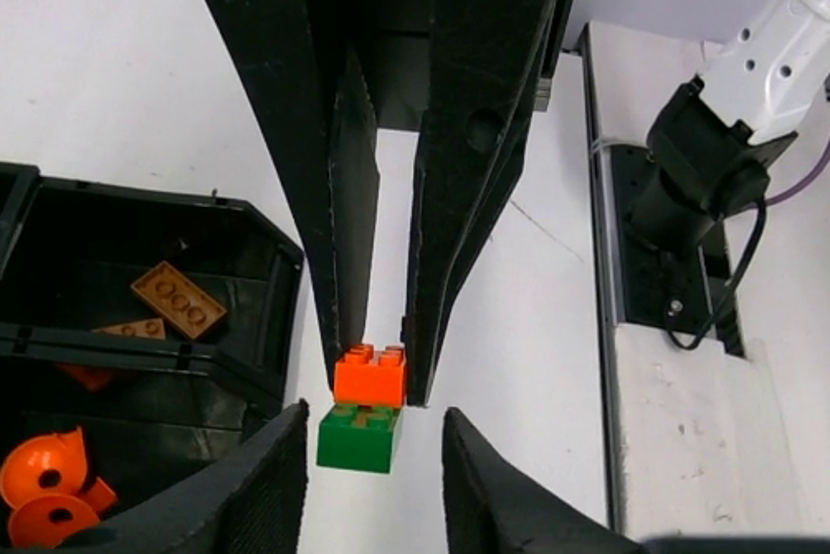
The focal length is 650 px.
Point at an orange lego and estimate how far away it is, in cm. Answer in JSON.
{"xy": [174, 296], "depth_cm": 45.9}
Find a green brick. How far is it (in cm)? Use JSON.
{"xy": [357, 435], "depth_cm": 13.8}
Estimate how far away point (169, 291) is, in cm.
45.8
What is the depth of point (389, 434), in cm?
13.8
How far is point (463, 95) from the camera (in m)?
0.117
